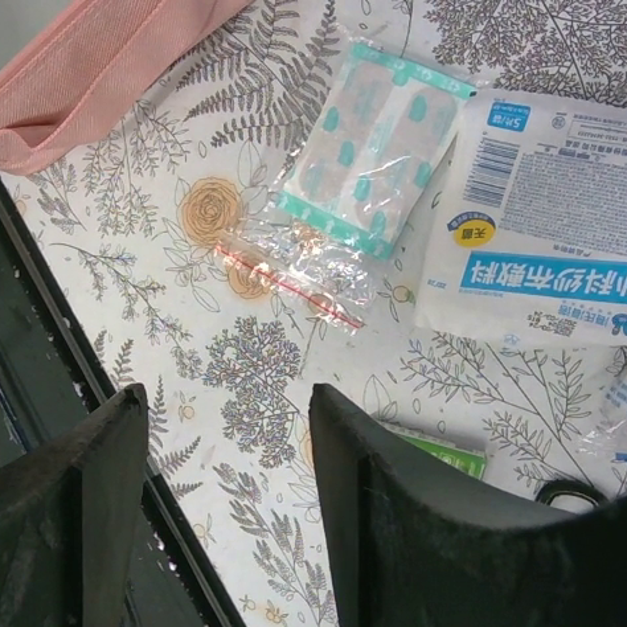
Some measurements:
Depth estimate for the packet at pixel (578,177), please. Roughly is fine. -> about 9 in
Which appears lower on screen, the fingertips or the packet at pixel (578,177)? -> the fingertips
